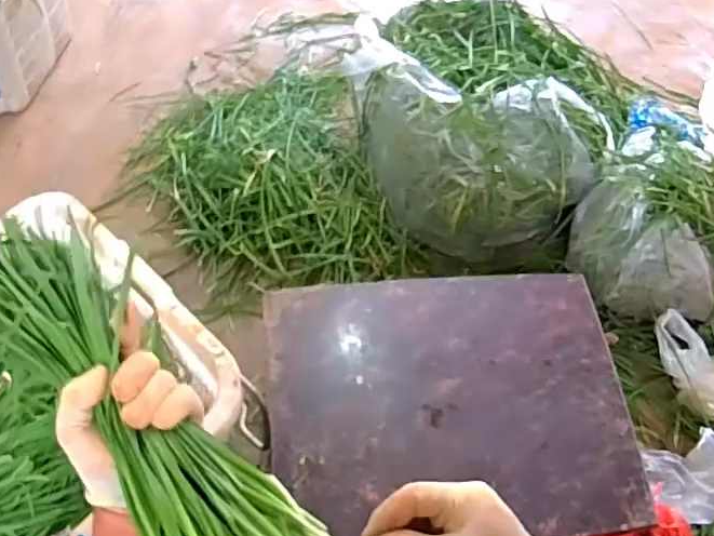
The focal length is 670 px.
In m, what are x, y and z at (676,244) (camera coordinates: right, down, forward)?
(0.537, -0.057, 1.033)

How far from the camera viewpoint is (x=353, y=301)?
0.859 meters

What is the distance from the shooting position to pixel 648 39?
184.5cm

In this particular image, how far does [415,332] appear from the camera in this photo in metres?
0.839

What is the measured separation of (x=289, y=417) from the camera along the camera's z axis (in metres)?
0.757

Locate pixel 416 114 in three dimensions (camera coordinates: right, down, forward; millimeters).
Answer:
(100, -260, 1096)

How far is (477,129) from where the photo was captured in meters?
1.079

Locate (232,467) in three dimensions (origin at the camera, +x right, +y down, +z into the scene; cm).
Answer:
(-8.4, 13.2, 42.4)

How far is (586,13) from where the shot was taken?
6.267 feet

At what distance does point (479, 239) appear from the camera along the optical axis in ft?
3.866

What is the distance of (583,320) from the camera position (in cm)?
85.9

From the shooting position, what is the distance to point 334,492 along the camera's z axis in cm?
69.8
